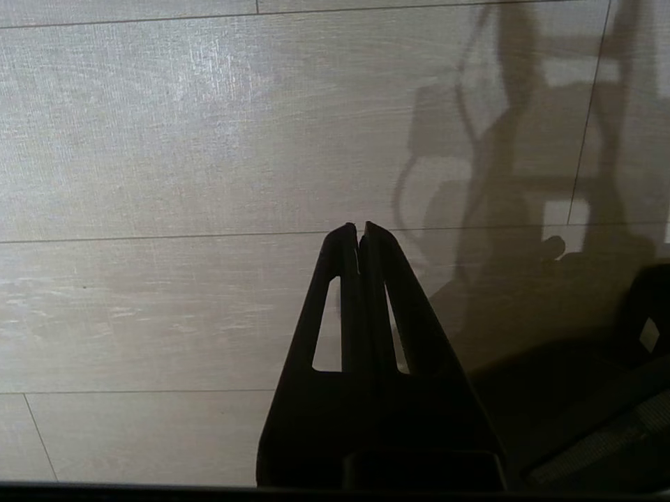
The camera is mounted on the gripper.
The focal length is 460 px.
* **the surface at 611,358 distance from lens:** 18.7 in
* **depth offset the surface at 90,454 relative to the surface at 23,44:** 7.7 in
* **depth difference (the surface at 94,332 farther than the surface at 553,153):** 3.1 in
